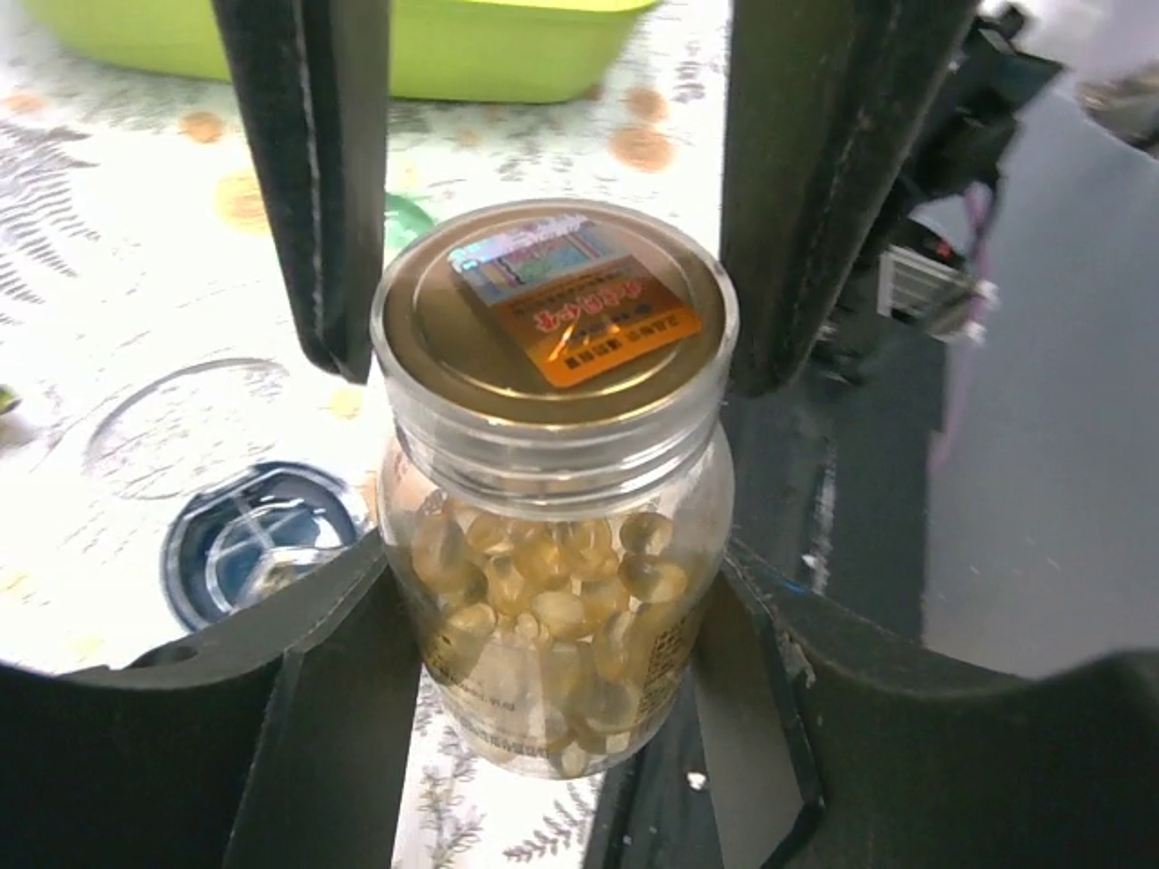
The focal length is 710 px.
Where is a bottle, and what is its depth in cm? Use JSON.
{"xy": [553, 335], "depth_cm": 7.2}
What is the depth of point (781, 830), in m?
0.078
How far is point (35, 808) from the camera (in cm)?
4.3
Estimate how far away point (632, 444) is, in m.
0.071
